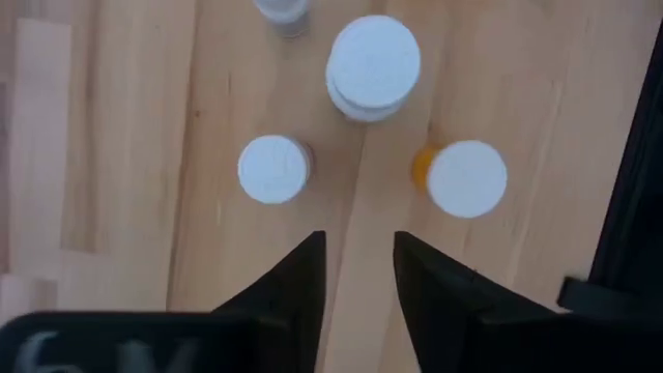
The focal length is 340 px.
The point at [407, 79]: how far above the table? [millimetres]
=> 90 mm
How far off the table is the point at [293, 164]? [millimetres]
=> 76 mm
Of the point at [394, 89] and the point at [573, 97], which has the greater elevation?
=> the point at [394, 89]
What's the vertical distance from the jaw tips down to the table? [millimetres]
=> 160 mm
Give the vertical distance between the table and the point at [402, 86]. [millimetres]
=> 90 mm
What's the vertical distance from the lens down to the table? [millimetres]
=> 265 mm
